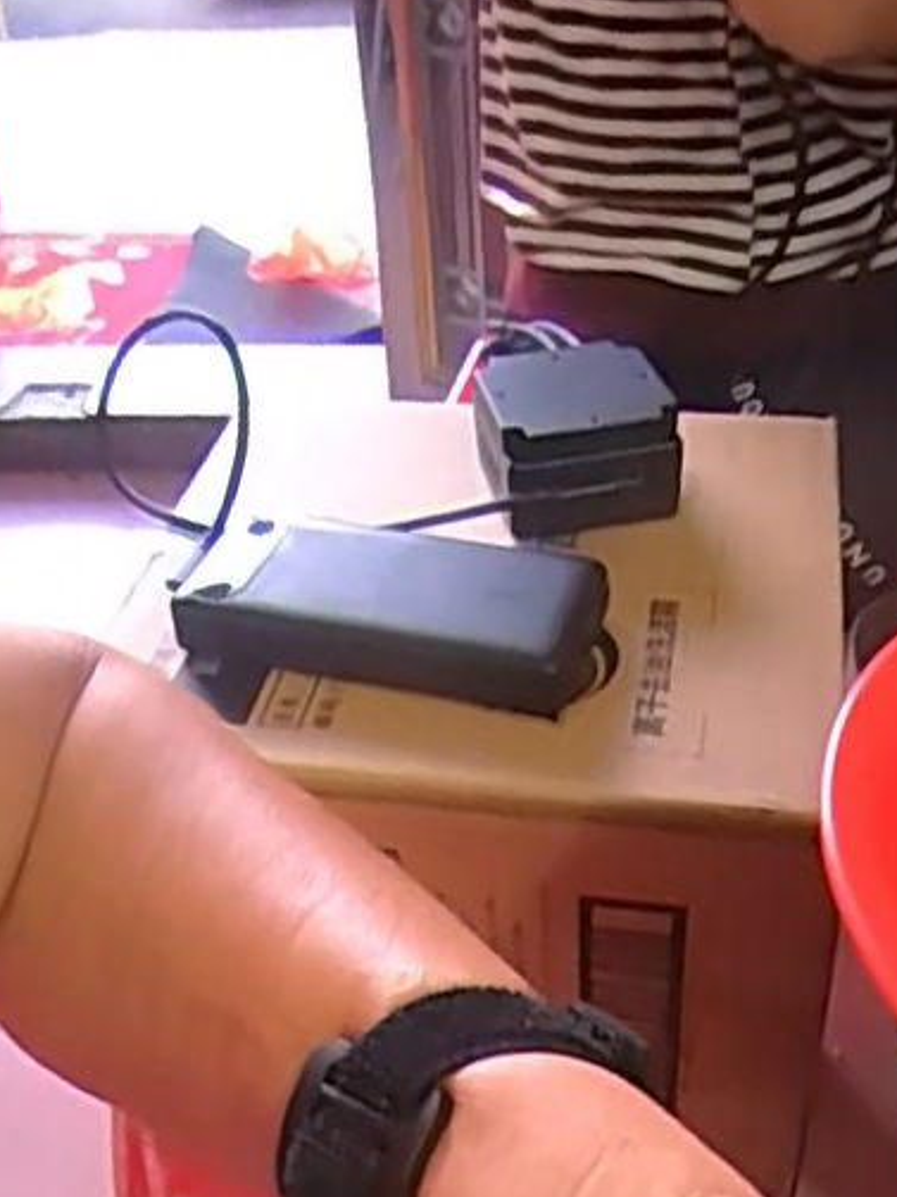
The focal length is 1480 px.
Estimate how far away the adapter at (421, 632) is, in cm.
57.0
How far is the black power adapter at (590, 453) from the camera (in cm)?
61.9
